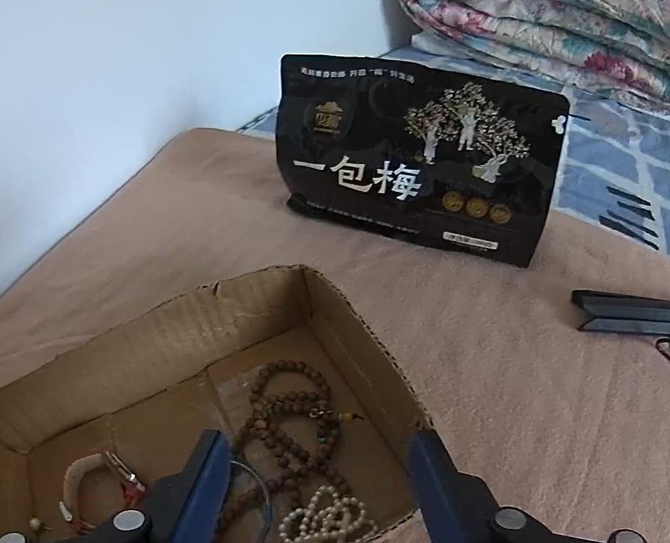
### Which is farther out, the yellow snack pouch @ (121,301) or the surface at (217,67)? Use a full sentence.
I can't tell, because I don't see any yellow snack pouch.

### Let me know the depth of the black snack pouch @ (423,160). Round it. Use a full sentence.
The depth of the black snack pouch @ (423,160) is 33 centimeters.

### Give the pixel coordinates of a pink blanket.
(567,457)

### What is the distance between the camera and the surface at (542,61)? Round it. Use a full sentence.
From the viewpoint of this photo, the surface at (542,61) is 78 centimeters away.

